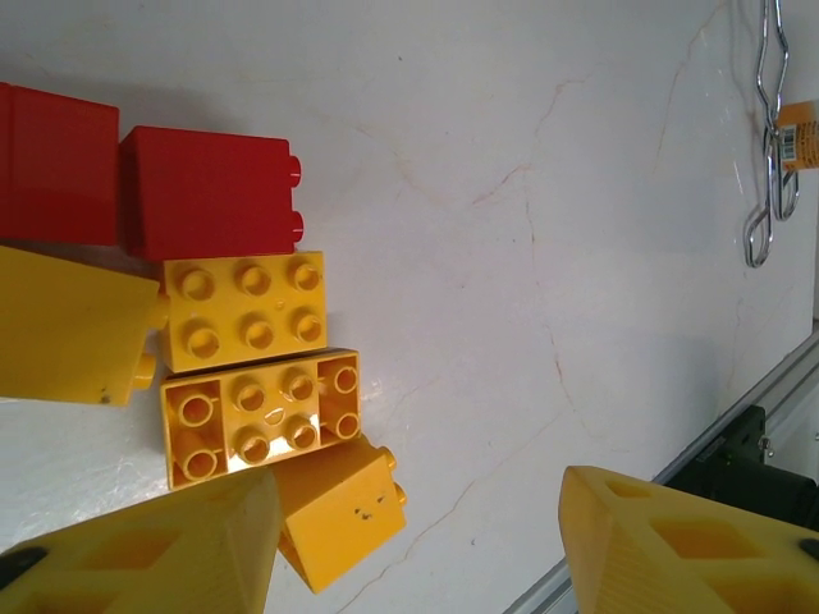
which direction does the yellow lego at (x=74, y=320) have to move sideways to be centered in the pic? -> right
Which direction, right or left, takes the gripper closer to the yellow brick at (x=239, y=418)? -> left
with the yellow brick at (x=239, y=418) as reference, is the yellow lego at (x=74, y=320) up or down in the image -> up
